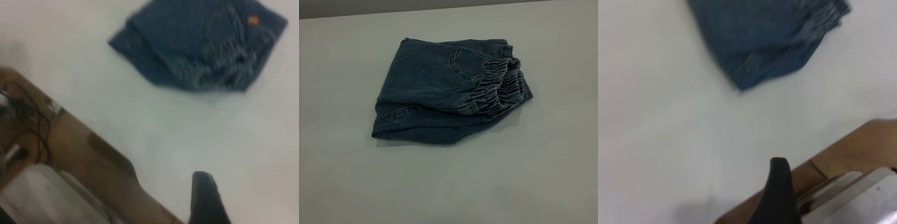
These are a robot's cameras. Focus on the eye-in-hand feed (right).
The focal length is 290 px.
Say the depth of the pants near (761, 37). 494 mm.
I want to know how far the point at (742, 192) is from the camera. 478 mm.
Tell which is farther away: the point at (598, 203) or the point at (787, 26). The point at (787, 26).
